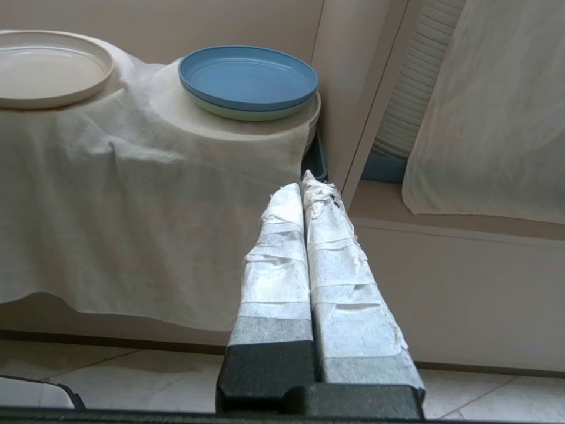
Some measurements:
Depth to the surface at (352,65), please. (in inches) Just the number. Answer: 17.0
Give me the direct distance from the light blue plate located at (248,77) to the surface at (20,387). (in inches) Just the number. Answer: 19.7
The surface at (53,229) is less than 42 in from camera, true? Return a boolean. Answer: True
Determine the distance from the surface at (429,319) to the surface at (49,137). (in inches) Just the number. Answer: 24.6
Which object, the surface at (429,319) or the surface at (415,86), has more distance to the camera? Answer: surface at (429,319)
Where along the depth axis is the light blue plate located at (248,77), counting from the camera in inches? Just the number. Answer: 22.4
